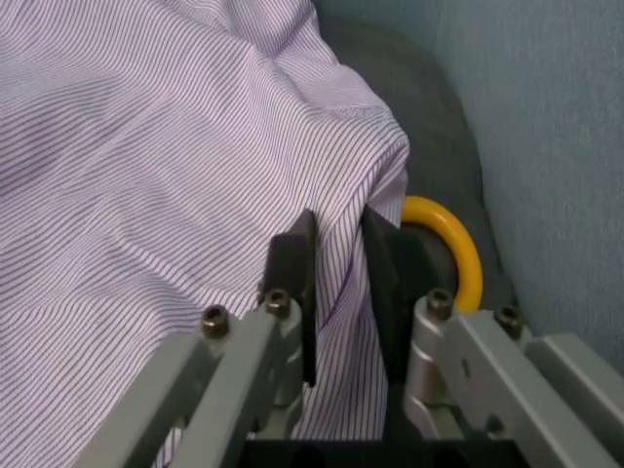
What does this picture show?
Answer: It shows a robot gripper with its fingers around a fold of striped fabric, next to a partly hidden yellow curved object.
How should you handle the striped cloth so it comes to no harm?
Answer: Grip it gently and avoid snagging it.
distance from camera to the spot at pixel [89, 367]?
Answer: Approx. 15.1 centimetres.
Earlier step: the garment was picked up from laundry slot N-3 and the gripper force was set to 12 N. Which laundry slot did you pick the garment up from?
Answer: Slot N-3
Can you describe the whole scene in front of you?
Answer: A striped piece of fabric, white with thin dark purplish lines, covers much of the view, and part of it lies between my gripper's two dark fingers. To the right, a curved, smooth yellow object is partly visible against a dark grey surface. A blue-grey surface that looks like fabric rises along the right side.
In this picture, how far from the camera is the shirt at [146, 146]?
Answer: Approx. 21.2 centimetres.
Roughly how far is the spot at pixel [101, 317] from the shirt at [146, 146] in the actual scene?
Answer: Approx. 9.5 centimetres.
